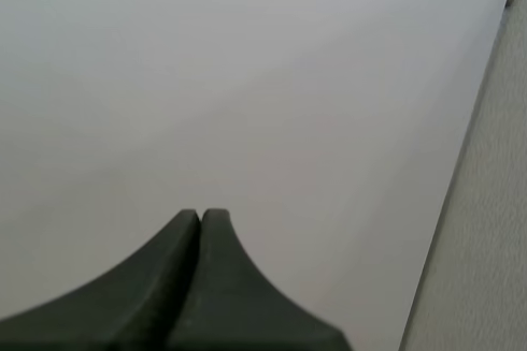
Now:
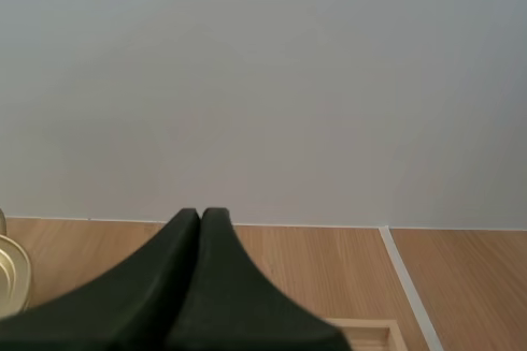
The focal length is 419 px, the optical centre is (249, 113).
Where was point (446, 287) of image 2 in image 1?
out of view
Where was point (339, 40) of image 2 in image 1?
hidden
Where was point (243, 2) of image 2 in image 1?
[29, 252]
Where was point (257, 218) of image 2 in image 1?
out of view
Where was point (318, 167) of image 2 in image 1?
out of view
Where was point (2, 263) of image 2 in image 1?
out of view
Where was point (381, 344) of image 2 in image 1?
out of view
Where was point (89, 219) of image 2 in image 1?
out of view
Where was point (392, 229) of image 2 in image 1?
out of view
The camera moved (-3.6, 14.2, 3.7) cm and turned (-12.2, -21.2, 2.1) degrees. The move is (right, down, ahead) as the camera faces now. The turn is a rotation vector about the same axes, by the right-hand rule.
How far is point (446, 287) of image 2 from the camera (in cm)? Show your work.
Match in image 1: out of view, so can't triangulate
Depth ≈ 41.0 cm
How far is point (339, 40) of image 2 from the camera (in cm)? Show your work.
Match in image 1: hidden, so can't triangulate
Depth ≈ 39.5 cm
